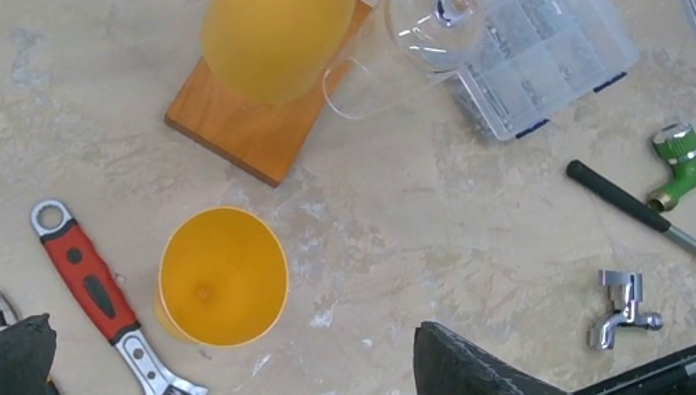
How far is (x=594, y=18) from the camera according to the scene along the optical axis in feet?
2.255

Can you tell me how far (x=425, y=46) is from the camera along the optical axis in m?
0.316

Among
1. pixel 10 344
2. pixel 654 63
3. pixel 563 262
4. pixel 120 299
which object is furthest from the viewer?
pixel 654 63

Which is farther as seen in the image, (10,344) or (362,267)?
(362,267)

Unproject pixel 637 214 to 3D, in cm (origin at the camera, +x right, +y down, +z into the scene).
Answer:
(30.6, 1.9, 67.8)

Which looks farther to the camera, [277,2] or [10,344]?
[277,2]

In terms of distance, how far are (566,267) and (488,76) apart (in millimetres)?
212

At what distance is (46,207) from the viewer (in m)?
0.472

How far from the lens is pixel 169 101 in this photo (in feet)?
1.762

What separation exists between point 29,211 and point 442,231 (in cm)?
38.5

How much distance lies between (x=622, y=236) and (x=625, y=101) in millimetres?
160

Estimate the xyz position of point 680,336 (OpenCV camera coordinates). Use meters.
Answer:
(0.350, 0.150, 0.671)

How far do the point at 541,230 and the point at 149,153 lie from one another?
404 mm

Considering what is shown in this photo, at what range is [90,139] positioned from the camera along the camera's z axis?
503 mm

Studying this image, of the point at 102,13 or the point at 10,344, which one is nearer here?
the point at 10,344

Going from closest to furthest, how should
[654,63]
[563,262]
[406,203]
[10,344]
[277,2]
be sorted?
[10,344], [277,2], [406,203], [563,262], [654,63]

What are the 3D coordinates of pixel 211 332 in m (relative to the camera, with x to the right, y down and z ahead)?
(-0.086, 0.084, 0.358)

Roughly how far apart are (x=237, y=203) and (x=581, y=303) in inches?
14.55

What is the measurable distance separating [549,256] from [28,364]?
58.9cm

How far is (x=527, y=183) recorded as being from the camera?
0.651m

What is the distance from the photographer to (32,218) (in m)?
0.463

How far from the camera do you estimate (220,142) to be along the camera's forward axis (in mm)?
524

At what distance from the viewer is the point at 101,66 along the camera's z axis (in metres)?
0.523
